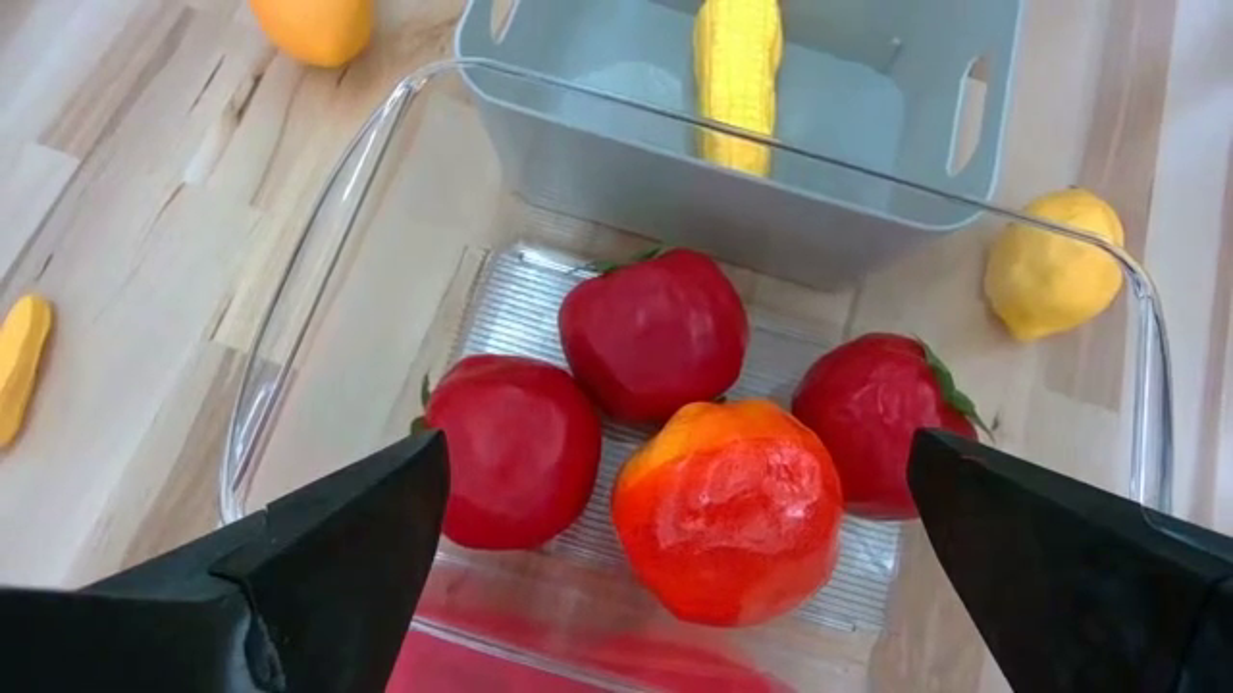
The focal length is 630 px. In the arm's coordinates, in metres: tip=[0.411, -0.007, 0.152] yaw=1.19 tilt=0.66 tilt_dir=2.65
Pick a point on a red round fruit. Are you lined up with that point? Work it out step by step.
Red round fruit: at (511, 410)
Spot straight below the gripper: (633, 501)
Error right in the picture ~ -0.038 m
Error up in the picture ~ 0.028 m
Picture right, in the arm's axes = (cos(yaw), sin(yaw)) = (cos(1.19), sin(1.19)) = (0.372, 0.928)
Picture up, in the arm's axes = (-sin(yaw), cos(yaw)) = (-0.928, 0.372)
Move = error right * picture right + error up * picture up = -0.038 * (0.372, 0.928) + 0.028 * (-0.928, 0.372) = (-0.040, -0.025) m
Goal = tip + move = (0.411, -0.007) + (-0.040, -0.025) = (0.371, -0.032) m
Length of the move = sqrt((-0.040)**2 + (-0.025)**2) = 0.047 m
Lined up (within 0.02 m)? 0.047 >= 0.02, so no
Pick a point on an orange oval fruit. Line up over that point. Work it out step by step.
Orange oval fruit: at (725, 493)
Spot straight below the gripper: (633, 501)
Error right in the picture ~ 0.026 m
Error up in the picture ~ 0.002 m
Picture right, in the arm's axes = (cos(yaw), sin(yaw)) = (cos(1.19), sin(1.19)) = (0.372, 0.928)
Picture up, in the arm's axes = (-sin(yaw), cos(yaw)) = (-0.928, 0.372)
Move = error right * picture right + error up * picture up = 0.026 * (0.372, 0.928) + 0.002 * (-0.928, 0.372) = (0.008, 0.025) m
Goal = tip + move = (0.411, -0.007) + (0.008, 0.025) = (0.419, 0.018) m
Length of the move = sqrt(0.008**2 + 0.025**2) = 0.026 m
Lined up already (within 0.02 m)? 0.026 >= 0.02, so no
